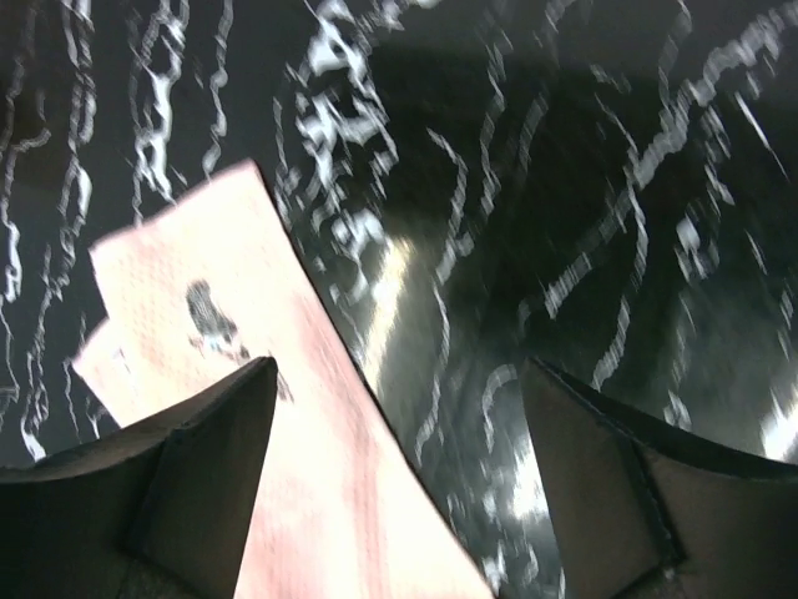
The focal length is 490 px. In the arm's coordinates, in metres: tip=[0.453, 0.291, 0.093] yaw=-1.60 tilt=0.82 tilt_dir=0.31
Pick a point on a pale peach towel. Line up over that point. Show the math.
Pale peach towel: pixel (347, 527)
Going straight down, the gripper lands at: (459, 329)
Gap right in the picture ≈ -0.061 m
Gap up in the picture ≈ -0.110 m
Picture right, in the arm's axes = (cos(yaw), sin(yaw)) = (cos(-1.60), sin(-1.60)) = (-0.029, -1.000)
Picture up, in the arm's axes = (-sin(yaw), cos(yaw)) = (1.000, -0.029)
Move = gap right × picture right + gap up × picture up = -0.061 × (-0.029, -1.000) + (-0.110) × (1.000, -0.029) = (-0.108, 0.064) m
New position = tip + move = (0.453, 0.291) + (-0.108, 0.064) = (0.345, 0.355) m
Distance to move = √((-0.108)² + 0.064²) = 0.126 m
Lined up before moving (within 0.02 m)? 0.126 ≥ 0.02, so no
